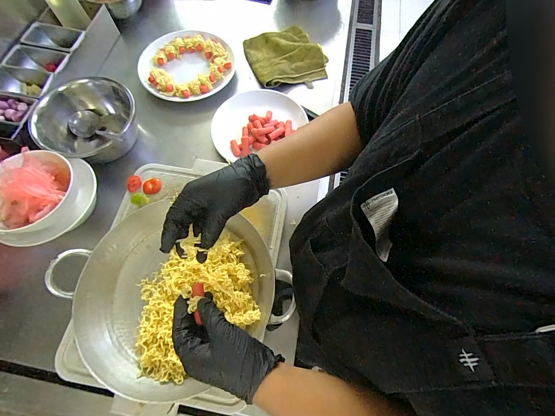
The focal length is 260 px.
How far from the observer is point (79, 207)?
0.532 metres

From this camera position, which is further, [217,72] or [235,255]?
[217,72]

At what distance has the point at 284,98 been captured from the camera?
68.8 cm

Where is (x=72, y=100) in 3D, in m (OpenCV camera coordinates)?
(-0.494, -0.260, 0.634)

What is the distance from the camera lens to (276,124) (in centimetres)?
65.4

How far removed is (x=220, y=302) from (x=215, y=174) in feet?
0.806

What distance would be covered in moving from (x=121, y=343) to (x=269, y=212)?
13.99 inches

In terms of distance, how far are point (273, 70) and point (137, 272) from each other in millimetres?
597

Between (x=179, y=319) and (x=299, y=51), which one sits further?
(x=299, y=51)

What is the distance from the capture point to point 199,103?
2.295 feet

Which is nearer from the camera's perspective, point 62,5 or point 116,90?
point 116,90

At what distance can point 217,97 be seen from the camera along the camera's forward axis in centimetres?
70.8

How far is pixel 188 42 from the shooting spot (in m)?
0.760

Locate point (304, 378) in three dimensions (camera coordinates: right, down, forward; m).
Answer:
(0.031, 0.191, 0.296)

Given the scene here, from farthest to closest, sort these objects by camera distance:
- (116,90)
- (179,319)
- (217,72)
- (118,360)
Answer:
(217,72)
(116,90)
(118,360)
(179,319)

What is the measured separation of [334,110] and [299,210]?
9.54 inches

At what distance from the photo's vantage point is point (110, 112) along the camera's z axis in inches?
27.07

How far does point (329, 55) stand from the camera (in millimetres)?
748

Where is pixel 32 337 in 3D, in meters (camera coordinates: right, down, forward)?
(-0.455, 0.240, 0.488)

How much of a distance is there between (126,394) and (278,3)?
1152 mm

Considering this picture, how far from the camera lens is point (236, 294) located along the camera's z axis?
0.451m

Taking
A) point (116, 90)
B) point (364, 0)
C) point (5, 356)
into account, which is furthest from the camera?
point (364, 0)

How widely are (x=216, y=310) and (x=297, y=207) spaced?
1.060 feet
